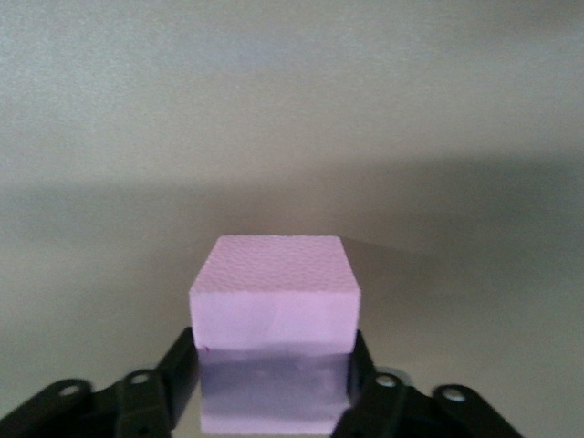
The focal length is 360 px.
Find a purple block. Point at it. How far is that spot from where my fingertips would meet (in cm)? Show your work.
Where the fingertips would meet: pixel (272, 356), depth ≈ 16.4 cm
Purple block: pixel (275, 298), depth ≈ 12.0 cm
Ahead = object depth - fingertip depth = 12.0 - 16.4 = -4.4 cm
Right of the fingertips ≈ 0.4 cm
Down from the fingertips ≈ -3.7 cm
Distance = √(ahead² + right² + down²) = √((-4.4)² + 0.4² + (-3.7)²) = 5.8 cm
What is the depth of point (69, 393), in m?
0.103
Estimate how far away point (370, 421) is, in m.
0.087
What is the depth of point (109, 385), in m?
0.199
